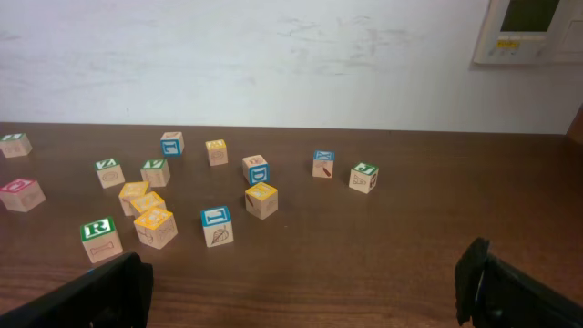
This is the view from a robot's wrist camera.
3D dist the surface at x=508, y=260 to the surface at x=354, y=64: 39.9 centimetres
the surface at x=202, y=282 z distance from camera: 29.1 centimetres
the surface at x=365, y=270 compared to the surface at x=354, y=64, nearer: the surface at x=365, y=270
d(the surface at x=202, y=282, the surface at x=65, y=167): 35.8 centimetres
